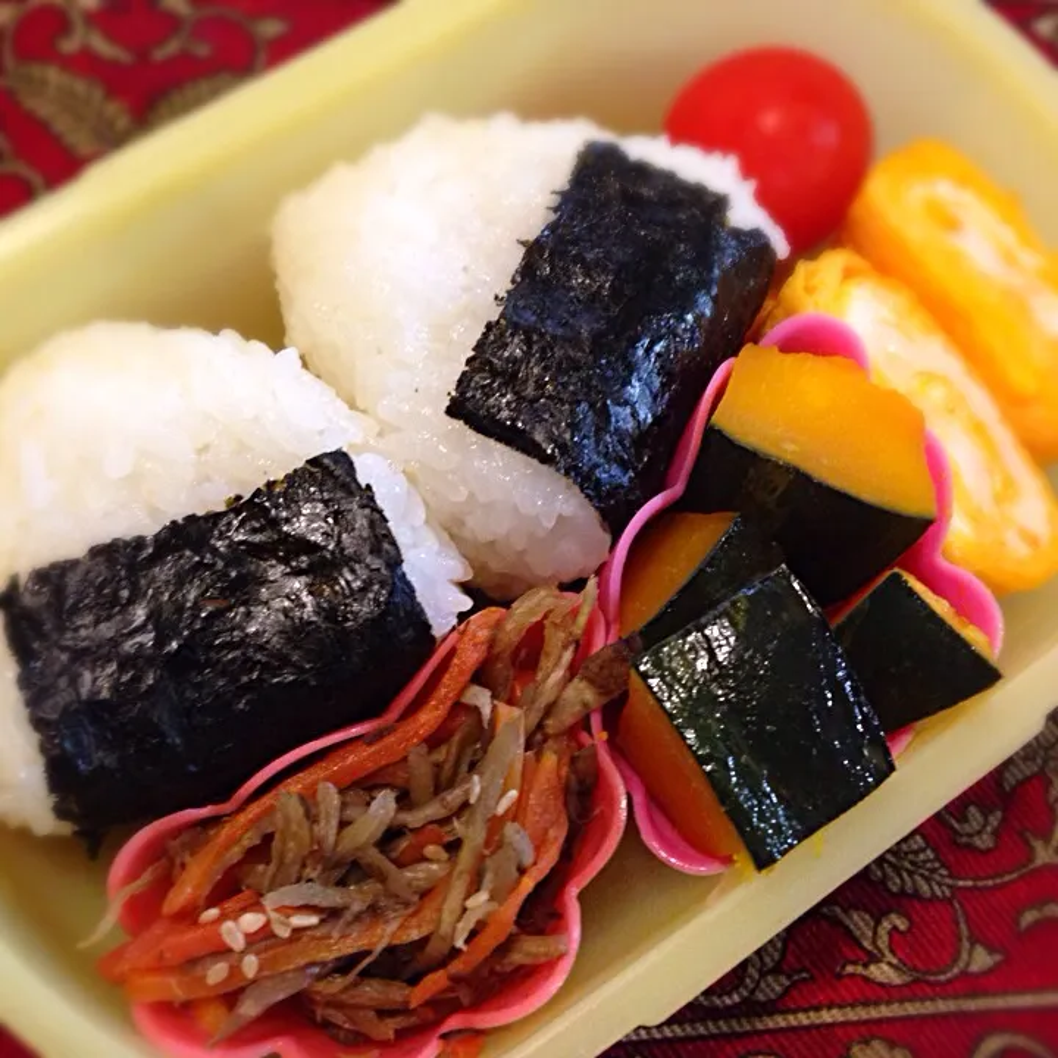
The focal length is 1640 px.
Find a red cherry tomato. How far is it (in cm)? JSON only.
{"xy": [782, 134], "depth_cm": 23.8}
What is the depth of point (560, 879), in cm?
19.4
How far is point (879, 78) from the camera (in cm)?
25.1
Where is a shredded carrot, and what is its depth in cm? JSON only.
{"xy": [341, 764], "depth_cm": 19.2}
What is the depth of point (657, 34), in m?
0.251
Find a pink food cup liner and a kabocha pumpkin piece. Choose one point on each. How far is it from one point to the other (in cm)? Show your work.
Pink food cup liner: at (913, 560), depth: about 20.6 cm
Kabocha pumpkin piece: at (747, 717), depth: about 18.6 cm
Offset in the image plane: about 2.9 cm
Depth offset = 20.6 - 18.6 = 2.0 cm
Straight-line distance = sqrt(offset in the image plane^2 + depth offset^2) = sqrt(2.9^2 + 2.0^2) = 3.5 cm
